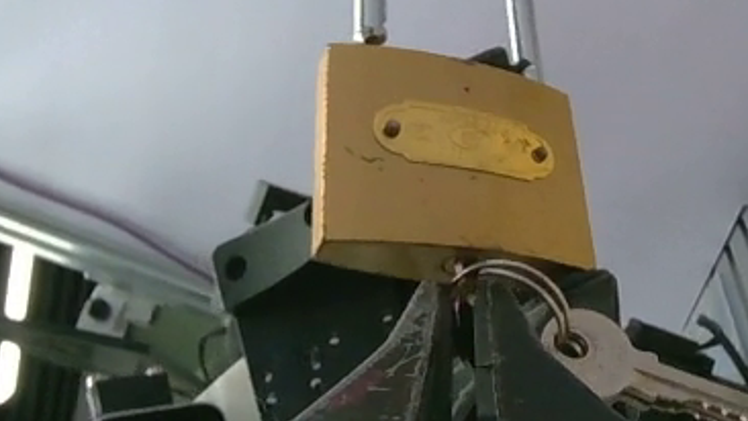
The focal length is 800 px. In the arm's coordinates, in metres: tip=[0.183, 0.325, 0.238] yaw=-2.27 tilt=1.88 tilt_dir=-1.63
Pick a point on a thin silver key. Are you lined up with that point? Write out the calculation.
Thin silver key: pixel (620, 372)
Going straight down, the gripper lands at: (474, 295)
Gap right in the image ~ -0.005 m (as if seen from straight overhead; perspective puts the point's pixel right of the landing spot)
Gap up in the image ~ 0.028 m (as if seen from straight overhead; perspective puts the point's pixel below the landing spot)
Image right, in the arm's axes = (cos(yaw), sin(yaw)) = (cos(-2.27), sin(-2.27)) = (-0.644, -0.765)
Image up, in the arm's axes = (-sin(yaw), cos(yaw)) = (0.765, -0.644)
Move = gap right * image right + gap up * image up = -0.005 * (-0.644, -0.765) + 0.028 * (0.765, -0.644) = (0.025, -0.014) m
Target = tip + move = (0.183, 0.325) + (0.025, -0.014) = (0.208, 0.311) m
Length of the move = sqrt(0.025**2 + (-0.014)**2) = 0.029 m
Lined up (within 0.02 m)? 0.029 >= 0.02, so no
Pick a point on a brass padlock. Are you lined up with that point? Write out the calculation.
Brass padlock: pixel (446, 154)
Going straight down, the gripper lands at: (474, 295)
Gap right in the image ~ 0.022 m (as if seen from straight overhead; perspective puts the point's pixel left of the landing spot)
Gap up in the image ~ 0.003 m
Image right, in the arm's axes = (cos(yaw), sin(yaw)) = (cos(-2.27), sin(-2.27)) = (-0.644, -0.765)
Image up, in the arm's axes = (-sin(yaw), cos(yaw)) = (0.765, -0.644)
Move = gap right * image right + gap up * image up = 0.022 * (-0.644, -0.765) + 0.003 * (0.765, -0.644) = (-0.012, -0.019) m
Target = tip + move = (0.183, 0.325) + (-0.012, -0.019) = (0.171, 0.306) m
Length of the move = sqrt((-0.012)**2 + (-0.019)**2) = 0.022 m
Lined up (within 0.02 m)? 0.022 >= 0.02, so no
